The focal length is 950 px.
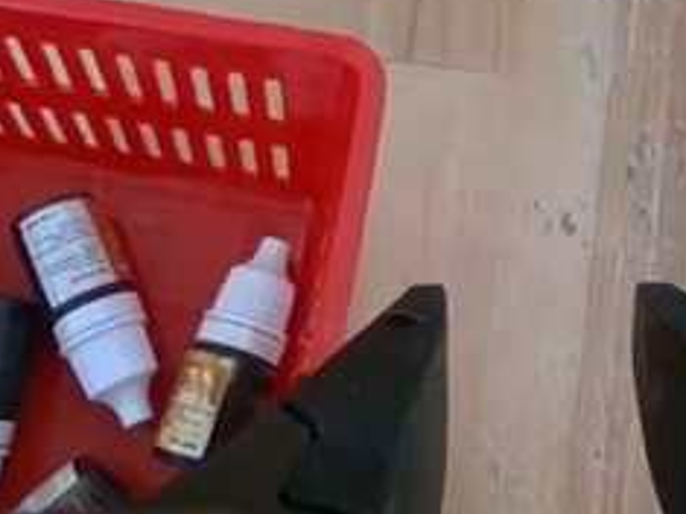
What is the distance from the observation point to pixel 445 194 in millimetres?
217

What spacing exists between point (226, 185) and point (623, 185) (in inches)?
3.59

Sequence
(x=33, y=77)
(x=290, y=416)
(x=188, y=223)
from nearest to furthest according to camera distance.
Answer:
1. (x=290, y=416)
2. (x=33, y=77)
3. (x=188, y=223)

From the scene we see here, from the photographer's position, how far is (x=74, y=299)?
196 millimetres

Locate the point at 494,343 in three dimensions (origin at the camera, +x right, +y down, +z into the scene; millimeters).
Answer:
(34, 19, 209)

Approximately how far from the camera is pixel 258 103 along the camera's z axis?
7.20 inches

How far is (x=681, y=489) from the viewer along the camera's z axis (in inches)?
3.48

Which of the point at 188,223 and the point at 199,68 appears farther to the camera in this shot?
the point at 188,223

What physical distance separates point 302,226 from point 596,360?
0.072 m

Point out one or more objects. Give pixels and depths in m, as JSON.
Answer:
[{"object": "red basket", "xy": [138, 68], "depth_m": 0.180}]

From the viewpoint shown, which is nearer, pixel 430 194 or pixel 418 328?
pixel 418 328

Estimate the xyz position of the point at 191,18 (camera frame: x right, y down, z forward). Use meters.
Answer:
(-0.027, -0.042, 0.167)

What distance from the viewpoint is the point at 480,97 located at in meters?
0.222

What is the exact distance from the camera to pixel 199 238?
0.214 m

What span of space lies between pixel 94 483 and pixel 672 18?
0.168 meters

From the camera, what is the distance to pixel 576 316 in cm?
21.0

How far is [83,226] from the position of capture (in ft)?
0.655

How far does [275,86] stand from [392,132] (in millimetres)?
50
